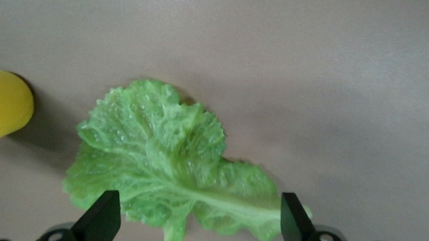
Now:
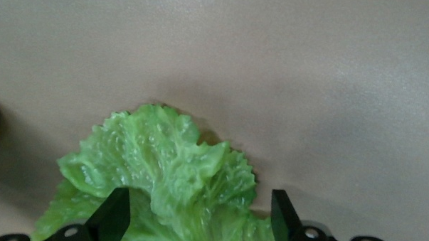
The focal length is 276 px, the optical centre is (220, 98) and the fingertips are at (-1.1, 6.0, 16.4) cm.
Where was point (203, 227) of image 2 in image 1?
[187, 169]
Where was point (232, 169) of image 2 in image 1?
[206, 126]
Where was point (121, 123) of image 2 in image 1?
[118, 96]
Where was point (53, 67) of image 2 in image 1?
[72, 56]
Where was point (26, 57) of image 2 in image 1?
[52, 49]
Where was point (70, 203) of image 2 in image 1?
[91, 158]
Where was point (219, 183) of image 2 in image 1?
[197, 137]
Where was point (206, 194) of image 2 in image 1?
[188, 145]
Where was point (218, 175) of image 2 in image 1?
[196, 131]
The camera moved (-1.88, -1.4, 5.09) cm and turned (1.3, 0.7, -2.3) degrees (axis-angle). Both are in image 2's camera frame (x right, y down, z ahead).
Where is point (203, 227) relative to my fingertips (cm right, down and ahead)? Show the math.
In image 1: (187, 169)
Lens distortion: small
Without the rotation = (187, 169) rotated by (-1.3, -0.7, 2.3) degrees = (180, 174)
Shift in y = 174 - 227 = -53 px
Pixels from centre = 174 - 98 = 76 px
Depth = (focal length × move down - pixels from centre × move ahead) / shift = (276 × (-1.4) - 76 × 5.09) / (-53) = (-386.4 - 386.84) / (-53) = -773.24 / (-53) = 14.6 cm
Right of the camera = (x - centre x) × depth / focal length = (203 - 220) × 14.6 / 276 = -0.9 cm
Down from the camera = (y - centre y) × depth / focal length = (227 - 98) × 14.6 / 276 = 6.8 cm
From the fingertips = (right, down, depth) - fingertips = (-0.9, 6.8, 14.6) - (-1.1, 6.0, 16.4) = (0.2, 0.8, -1.8) cm
Between the fingers? yes
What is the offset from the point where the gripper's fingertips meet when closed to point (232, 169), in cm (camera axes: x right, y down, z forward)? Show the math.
In image 1: (206, 126)
Lens distortion: small
Without the rotation = (206, 126) rotated by (-1.3, -0.7, 2.3) degrees = (201, 132)
Shift in y = 132 - 169 = -37 px
Pixels from centre = 132 - 98 = 34 px
Depth = (focal length × move down - pixels from centre × move ahead) / shift = (276 × (-1.4) - 34 × 5.09) / (-37) = (-386.4 - 173.06) / (-37) = -559.46 / (-37) = 15.1 cm
Right of the camera = (x - centre x) × depth / focal length = (232 - 220) × 15.1 / 276 = 0.7 cm
Down from the camera = (y - centre y) × depth / focal length = (169 - 98) × 15.1 / 276 = 3.9 cm
From the fingertips = (right, down, depth) - fingertips = (0.7, 3.9, 15.1) - (-1.1, 6.0, 16.4) = (1.8, -2.1, -1.3) cm
Between the fingers? no
